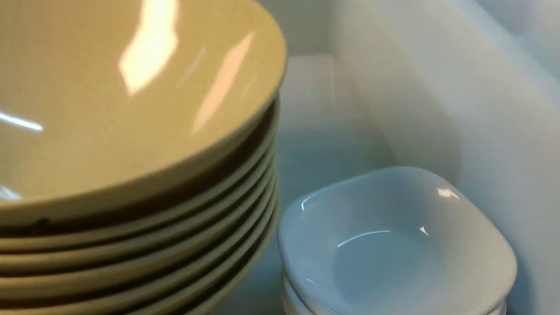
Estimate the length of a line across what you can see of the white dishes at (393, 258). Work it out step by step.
Physical size ~ 12.5 cm
Edges: (297, 292), (492, 224)
Apparent size = sqrt((492 - 297)**2 + (292 - 224)**2) = 207 px
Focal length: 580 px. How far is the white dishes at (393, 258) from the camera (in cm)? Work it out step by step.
Distance from the camera = focal length * physical size / apparent size = 580 * 12.5 / 207 = 35.0 cm
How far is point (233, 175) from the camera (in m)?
0.255
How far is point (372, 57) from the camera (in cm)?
52.4
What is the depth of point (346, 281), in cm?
34.5
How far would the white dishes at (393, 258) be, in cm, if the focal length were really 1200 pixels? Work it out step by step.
Distance from the camera = focal length * physical size / apparent size = 1200 * 12.5 / 207 = 72.5 cm
